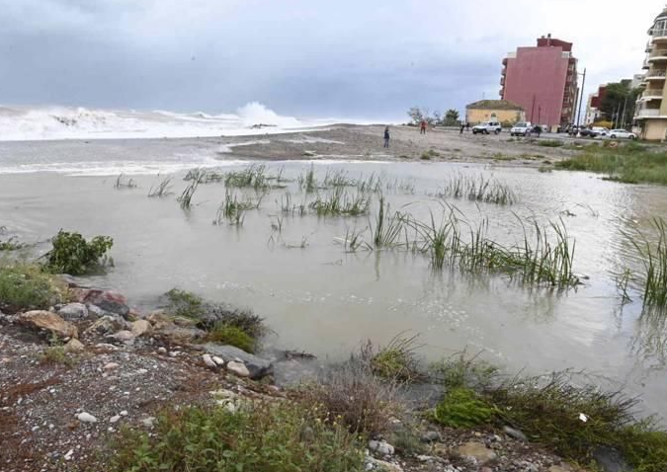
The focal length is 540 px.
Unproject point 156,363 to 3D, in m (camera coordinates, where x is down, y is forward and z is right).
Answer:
(1.05, 4.32, -1.45)

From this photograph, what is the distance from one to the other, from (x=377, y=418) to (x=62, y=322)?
10.2 feet

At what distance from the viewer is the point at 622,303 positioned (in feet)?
26.3

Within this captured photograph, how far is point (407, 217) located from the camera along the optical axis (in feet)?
40.4

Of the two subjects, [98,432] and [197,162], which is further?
[197,162]

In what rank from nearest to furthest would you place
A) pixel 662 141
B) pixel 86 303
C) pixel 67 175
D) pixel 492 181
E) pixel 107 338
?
pixel 107 338
pixel 86 303
pixel 67 175
pixel 492 181
pixel 662 141

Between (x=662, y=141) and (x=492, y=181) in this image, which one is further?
(x=662, y=141)

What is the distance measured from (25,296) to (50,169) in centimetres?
1678

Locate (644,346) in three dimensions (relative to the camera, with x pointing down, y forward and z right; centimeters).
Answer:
(134, 660, 379)

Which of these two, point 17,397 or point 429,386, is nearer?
point 17,397

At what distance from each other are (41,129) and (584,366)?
142ft

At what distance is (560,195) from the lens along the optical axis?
20.2 m

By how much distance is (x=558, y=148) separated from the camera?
47.2 meters

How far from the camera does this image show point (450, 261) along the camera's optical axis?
9275 millimetres

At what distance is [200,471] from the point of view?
2.62 meters

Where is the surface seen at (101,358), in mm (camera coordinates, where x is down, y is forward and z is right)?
(985, 4208, -1861)

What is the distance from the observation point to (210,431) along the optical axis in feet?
9.09

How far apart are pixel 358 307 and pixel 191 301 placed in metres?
2.19

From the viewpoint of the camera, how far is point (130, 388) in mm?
3714

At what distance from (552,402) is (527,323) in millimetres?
2563

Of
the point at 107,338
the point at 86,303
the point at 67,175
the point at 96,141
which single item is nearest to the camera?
the point at 107,338

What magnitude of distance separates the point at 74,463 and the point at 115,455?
10.9 inches

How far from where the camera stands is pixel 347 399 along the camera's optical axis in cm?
394
